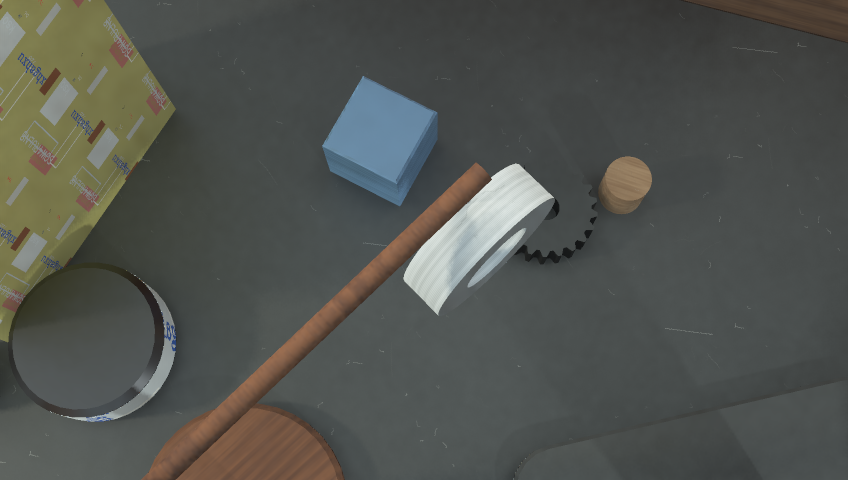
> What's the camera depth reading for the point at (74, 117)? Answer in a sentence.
The scene depth at the point at (74, 117) is 52.8 centimetres.
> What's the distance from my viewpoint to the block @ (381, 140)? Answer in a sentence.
The distance from the camera to the block @ (381, 140) is 57.6 centimetres.
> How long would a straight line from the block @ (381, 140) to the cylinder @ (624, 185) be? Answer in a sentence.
The estimated distance from the cylinder @ (624, 185) to the block @ (381, 140) is 13.9 centimetres.
